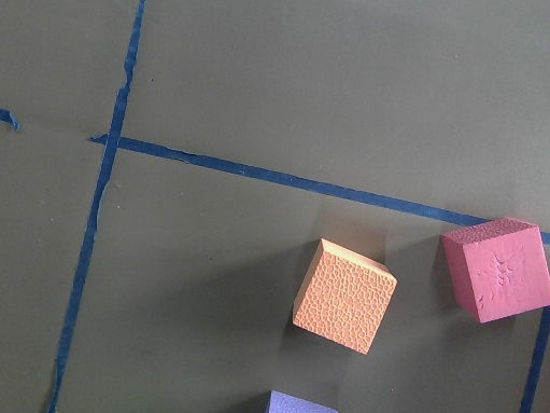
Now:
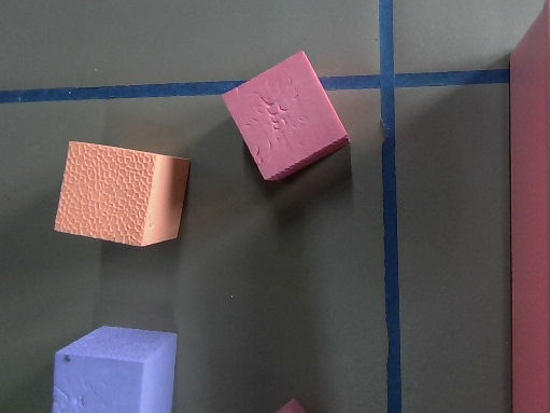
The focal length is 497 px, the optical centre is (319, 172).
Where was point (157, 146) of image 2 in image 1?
[359, 246]
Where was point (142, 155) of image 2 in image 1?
[385, 279]
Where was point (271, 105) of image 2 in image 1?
[501, 263]
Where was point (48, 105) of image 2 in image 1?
[268, 185]
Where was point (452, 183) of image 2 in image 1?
out of view
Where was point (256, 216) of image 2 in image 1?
[429, 327]
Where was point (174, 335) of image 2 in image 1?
out of view
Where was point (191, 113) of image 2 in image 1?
[395, 226]
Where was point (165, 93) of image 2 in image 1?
[376, 203]
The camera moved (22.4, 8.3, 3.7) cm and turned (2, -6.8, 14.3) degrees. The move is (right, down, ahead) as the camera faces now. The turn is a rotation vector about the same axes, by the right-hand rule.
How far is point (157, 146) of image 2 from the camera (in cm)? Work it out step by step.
Same point in image 1: (359, 246)
Lens distortion: small
Corrected for the turn = (359, 246) rotated by (-2, 6.8, -14.3) degrees = (439, 245)
Shift in x = 439 − 157 = 282 px
Pixels from centre = 439 − 319 = 120 px
Depth = (focal length × move right − pixels from centre × move ahead) / shift = (497 × 22.4 − 120 × 3.7) / 282 = (11132.8 − 444) / 282 = 10688.8 / 282 = 37.9 cm
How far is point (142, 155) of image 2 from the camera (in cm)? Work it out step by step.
Same point in image 1: (385, 279)
Lens distortion: small
Corrected for the turn = (385, 279) rotated by (-2, 6.8, -14.3) degrees = (474, 272)
Shift in x = 474 − 142 = 332 px
Pixels from centre = 474 − 319 = 155 px
Depth = (focal length × move right − pixels from centre × move ahead) / shift = (497 × 22.4 − 155 × 3.7) / 332 = (11132.8 − 573.5) / 332 = 10559.3 / 332 = 31.8 cm
